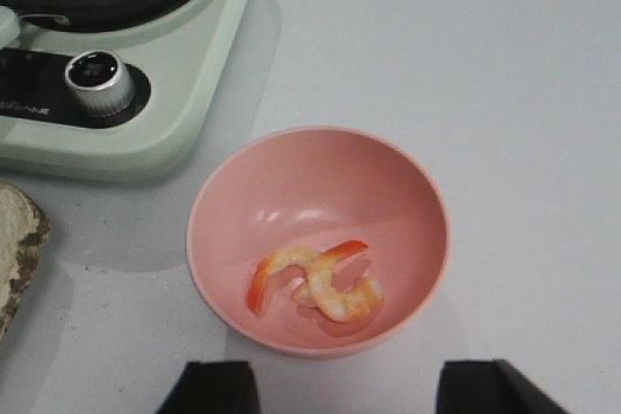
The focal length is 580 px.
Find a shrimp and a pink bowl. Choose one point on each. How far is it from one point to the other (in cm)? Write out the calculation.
Shrimp: pixel (283, 258), depth ≈ 33.7 cm
Pink bowl: pixel (318, 187), depth ≈ 34.3 cm
Offset in the image plane ≈ 4.6 cm
Depth offset = 34.3 - 33.7 = 0.6 cm
Distance = sqrt(offset in the image plane^2 + depth offset^2) = sqrt(4.6^2 + 0.6^2) = 4.6 cm
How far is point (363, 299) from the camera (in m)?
0.317
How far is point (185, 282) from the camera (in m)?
0.347
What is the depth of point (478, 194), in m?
0.375
